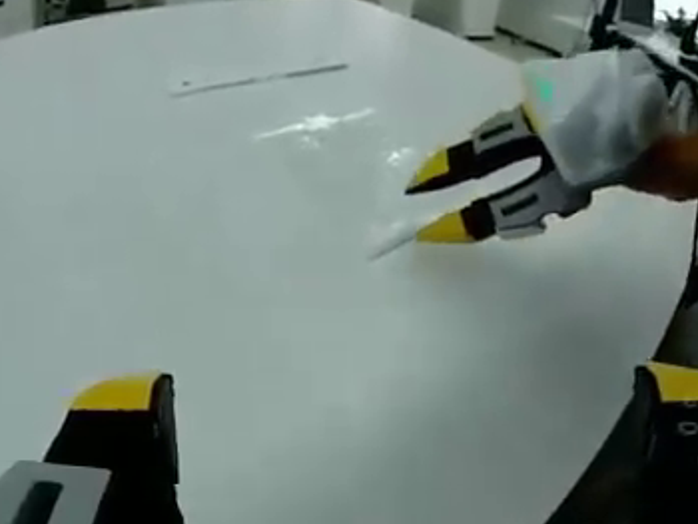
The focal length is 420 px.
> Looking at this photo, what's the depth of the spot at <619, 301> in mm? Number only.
313
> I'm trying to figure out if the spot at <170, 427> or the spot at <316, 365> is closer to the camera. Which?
spot at <170, 427>
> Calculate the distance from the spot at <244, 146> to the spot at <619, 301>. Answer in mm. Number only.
394
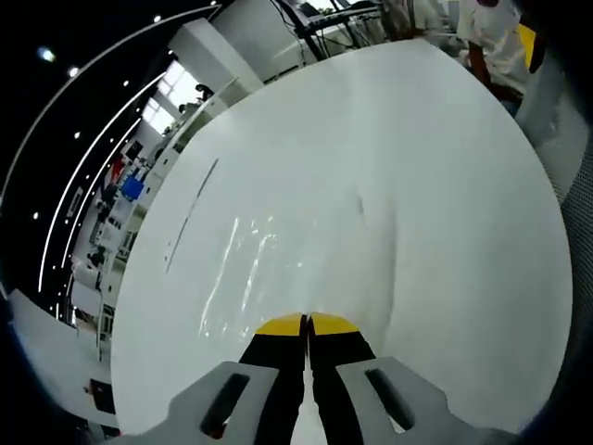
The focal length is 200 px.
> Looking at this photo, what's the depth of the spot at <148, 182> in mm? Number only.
1667
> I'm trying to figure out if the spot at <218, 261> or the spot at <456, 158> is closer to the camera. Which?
spot at <456, 158>
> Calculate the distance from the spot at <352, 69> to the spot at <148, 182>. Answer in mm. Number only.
2259
